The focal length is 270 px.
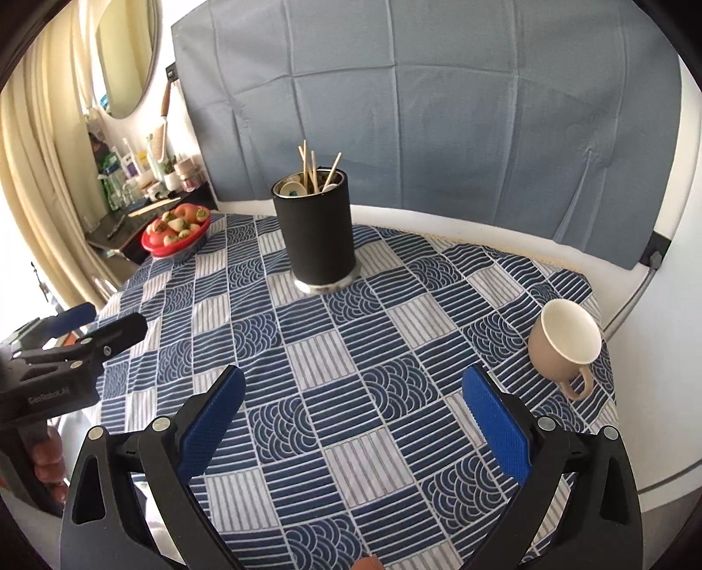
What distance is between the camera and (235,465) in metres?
0.241

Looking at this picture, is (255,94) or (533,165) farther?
(255,94)

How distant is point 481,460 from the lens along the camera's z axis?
222 millimetres

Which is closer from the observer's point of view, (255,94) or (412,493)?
(412,493)

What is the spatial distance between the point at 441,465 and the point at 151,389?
40.8cm

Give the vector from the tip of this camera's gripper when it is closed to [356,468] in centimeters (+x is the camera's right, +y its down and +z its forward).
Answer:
(0.6, 14.8, 10.9)

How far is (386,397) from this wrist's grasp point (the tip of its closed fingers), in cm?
19.0

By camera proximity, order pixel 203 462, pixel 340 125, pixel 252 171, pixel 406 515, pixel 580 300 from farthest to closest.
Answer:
1. pixel 252 171
2. pixel 340 125
3. pixel 580 300
4. pixel 406 515
5. pixel 203 462

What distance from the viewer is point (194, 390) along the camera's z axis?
0.312m

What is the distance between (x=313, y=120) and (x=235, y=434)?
1.842ft

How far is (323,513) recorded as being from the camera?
0.204 m

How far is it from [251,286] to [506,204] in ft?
1.649

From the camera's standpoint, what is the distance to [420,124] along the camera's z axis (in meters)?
0.406

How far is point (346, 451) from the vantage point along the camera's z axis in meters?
0.252

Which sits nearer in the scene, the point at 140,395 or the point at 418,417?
the point at 418,417

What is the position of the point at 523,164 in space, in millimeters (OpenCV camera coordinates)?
(312, -228, 373)

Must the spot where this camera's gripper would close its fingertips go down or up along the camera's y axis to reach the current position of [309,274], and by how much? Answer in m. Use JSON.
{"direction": "up", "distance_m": 0.061}

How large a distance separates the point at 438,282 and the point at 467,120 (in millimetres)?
290

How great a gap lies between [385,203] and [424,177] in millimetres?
109

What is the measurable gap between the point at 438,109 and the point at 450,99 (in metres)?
0.031

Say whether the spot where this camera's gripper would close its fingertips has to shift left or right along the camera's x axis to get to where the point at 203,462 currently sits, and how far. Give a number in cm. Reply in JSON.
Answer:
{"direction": "left", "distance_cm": 5.0}

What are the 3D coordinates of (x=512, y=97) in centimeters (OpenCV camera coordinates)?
(26.7, -31.9, 29.7)

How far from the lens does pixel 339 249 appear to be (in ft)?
1.264

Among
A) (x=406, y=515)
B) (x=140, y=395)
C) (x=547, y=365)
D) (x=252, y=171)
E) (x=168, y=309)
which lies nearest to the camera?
(x=406, y=515)

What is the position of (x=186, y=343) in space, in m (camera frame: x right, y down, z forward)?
(-0.262, 0.084, 0.370)

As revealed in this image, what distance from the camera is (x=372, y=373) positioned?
0.318 metres

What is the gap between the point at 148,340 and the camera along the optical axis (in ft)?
1.237
